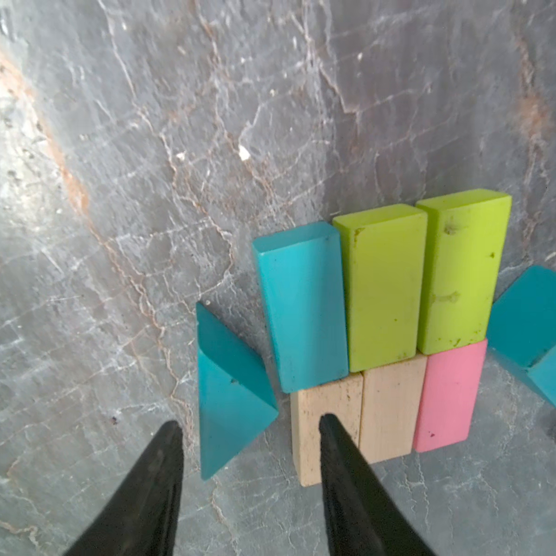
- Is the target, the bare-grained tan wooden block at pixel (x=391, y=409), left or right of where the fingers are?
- right
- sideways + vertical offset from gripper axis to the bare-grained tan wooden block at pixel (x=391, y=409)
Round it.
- right: 0.07 m; down: 0.03 m
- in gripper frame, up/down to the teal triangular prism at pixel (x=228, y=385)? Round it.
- up: 0.01 m
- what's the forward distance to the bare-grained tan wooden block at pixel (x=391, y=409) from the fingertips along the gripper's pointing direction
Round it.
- 0.04 m
